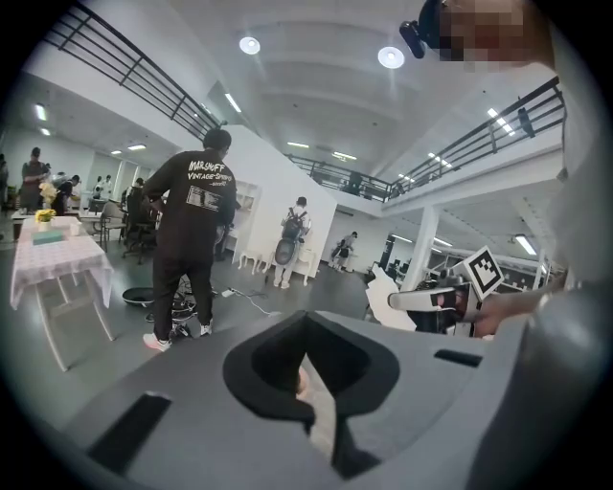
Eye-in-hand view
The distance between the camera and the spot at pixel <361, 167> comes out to 486 centimetres.
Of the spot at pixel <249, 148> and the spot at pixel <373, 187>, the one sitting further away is the spot at pixel <373, 187>.
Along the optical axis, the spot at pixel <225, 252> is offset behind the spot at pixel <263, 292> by 92 centimetres.
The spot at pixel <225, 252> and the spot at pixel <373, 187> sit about 404 centimetres from each other.
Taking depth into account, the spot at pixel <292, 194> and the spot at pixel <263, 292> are 179 centimetres apart.
